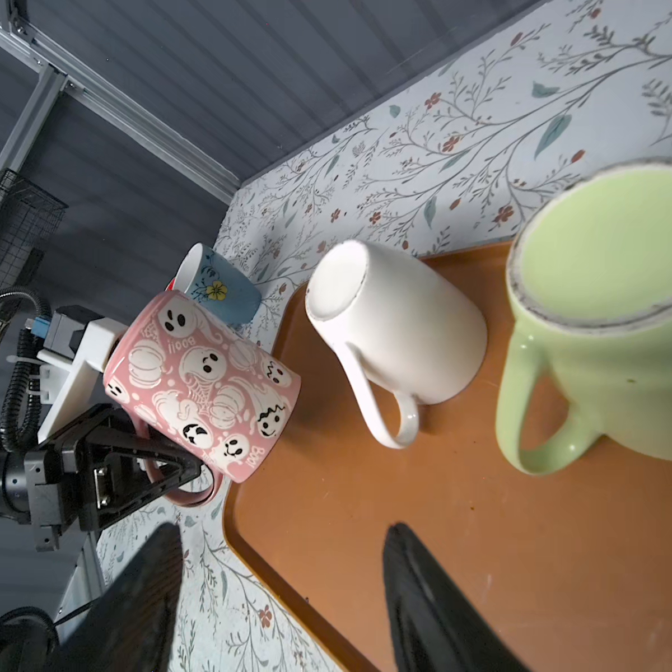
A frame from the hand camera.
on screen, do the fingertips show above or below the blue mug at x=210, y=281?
In the frame, the fingertips are below the blue mug at x=210, y=281.

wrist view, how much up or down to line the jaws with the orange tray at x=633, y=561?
6.4 cm down.

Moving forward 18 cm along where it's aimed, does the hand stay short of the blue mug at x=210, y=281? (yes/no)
Yes.

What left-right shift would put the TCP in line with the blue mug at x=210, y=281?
9.8 cm left, approximately.

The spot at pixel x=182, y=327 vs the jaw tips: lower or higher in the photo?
In the photo, the spot at pixel x=182, y=327 appears higher than the jaw tips.

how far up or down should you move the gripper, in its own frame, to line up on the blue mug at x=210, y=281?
It's 7.1 cm down.

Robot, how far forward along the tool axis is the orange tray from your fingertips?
3.9 cm from the fingertips.

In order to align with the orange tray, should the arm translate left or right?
Right, no doubt.

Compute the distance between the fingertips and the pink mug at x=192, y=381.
My estimate: 16.1 cm.

